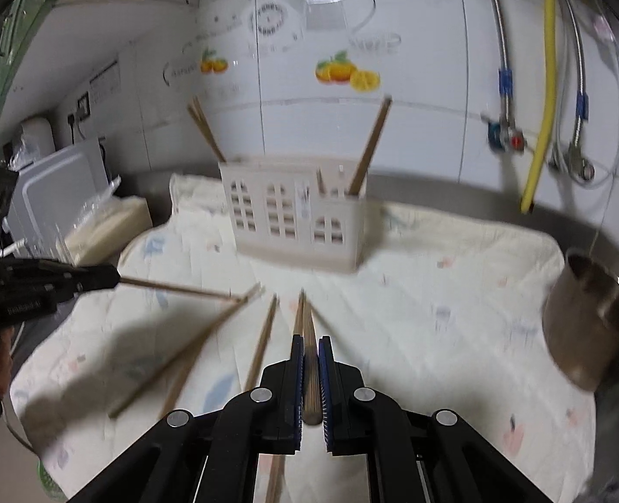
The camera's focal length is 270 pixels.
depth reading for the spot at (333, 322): 279 mm
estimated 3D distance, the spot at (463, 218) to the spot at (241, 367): 369 mm
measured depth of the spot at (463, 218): 364 mm
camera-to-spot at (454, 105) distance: 310 mm
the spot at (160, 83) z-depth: 427 mm
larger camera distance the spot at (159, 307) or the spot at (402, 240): the spot at (402, 240)
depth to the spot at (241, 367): 230 mm
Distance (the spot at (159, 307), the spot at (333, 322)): 223 mm
